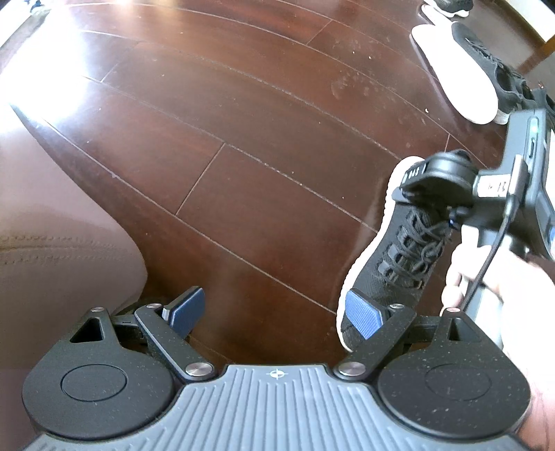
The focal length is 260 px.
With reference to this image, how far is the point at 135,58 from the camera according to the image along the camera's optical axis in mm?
361

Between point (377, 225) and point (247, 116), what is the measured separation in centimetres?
24.4

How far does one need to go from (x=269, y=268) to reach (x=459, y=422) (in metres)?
0.299

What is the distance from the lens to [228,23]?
0.375 m

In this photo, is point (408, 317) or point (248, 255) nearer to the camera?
point (408, 317)

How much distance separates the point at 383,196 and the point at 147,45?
52.2cm

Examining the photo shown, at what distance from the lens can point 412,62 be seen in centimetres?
37.9

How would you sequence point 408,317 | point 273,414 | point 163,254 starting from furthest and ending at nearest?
point 163,254, point 408,317, point 273,414

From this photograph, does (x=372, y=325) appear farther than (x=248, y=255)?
No

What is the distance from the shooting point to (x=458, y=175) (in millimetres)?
146

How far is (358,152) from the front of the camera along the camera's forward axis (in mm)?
350

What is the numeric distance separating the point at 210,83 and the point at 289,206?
0.795ft

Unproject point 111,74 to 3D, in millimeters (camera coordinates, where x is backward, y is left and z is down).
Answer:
(-356, 322, -316)

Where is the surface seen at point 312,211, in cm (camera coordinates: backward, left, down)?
(-33.8, -4.8, -3.3)

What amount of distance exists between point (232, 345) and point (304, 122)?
0.326 metres

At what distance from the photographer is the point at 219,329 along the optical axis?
317 millimetres

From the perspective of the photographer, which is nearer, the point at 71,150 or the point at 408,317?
the point at 408,317

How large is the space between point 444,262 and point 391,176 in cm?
15.8

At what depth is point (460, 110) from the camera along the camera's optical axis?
0.360 metres

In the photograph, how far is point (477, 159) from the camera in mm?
360

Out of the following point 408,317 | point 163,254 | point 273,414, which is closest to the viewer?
point 273,414

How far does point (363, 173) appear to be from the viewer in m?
0.347

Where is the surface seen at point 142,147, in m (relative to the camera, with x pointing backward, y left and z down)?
(-0.340, 0.203, -0.135)
